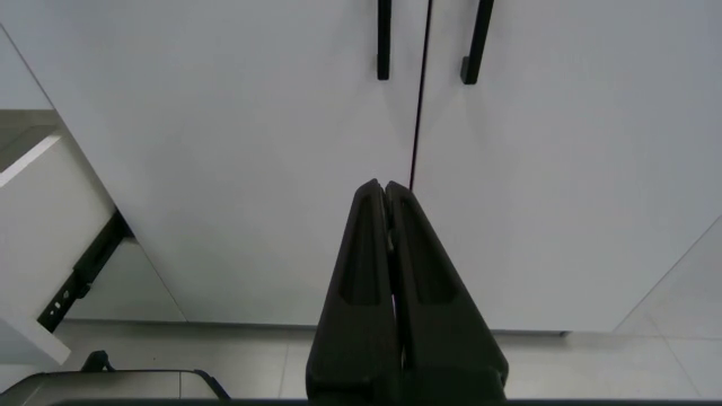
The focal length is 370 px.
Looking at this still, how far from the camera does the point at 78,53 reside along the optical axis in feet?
1.09

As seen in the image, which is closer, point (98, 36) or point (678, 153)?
point (98, 36)

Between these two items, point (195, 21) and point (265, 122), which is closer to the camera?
point (195, 21)

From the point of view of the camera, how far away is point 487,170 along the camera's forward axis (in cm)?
39.5

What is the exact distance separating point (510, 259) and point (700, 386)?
479 mm

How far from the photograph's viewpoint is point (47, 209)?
1.316 feet

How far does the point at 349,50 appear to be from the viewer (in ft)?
1.04

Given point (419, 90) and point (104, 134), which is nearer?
point (419, 90)

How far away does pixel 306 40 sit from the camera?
12.30 inches

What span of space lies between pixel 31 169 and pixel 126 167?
0.09 meters

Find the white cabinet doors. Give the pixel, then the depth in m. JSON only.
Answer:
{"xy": [226, 134], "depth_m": 0.381}

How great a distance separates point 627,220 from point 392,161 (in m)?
0.30

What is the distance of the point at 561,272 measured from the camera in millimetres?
510

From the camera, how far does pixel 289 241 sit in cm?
48.6

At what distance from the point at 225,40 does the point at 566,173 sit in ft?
1.19

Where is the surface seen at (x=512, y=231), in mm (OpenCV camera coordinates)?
(187, 31, 457)

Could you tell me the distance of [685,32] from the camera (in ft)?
0.97

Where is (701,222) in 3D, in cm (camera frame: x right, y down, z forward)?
(40.5, 1.8, 44.0)
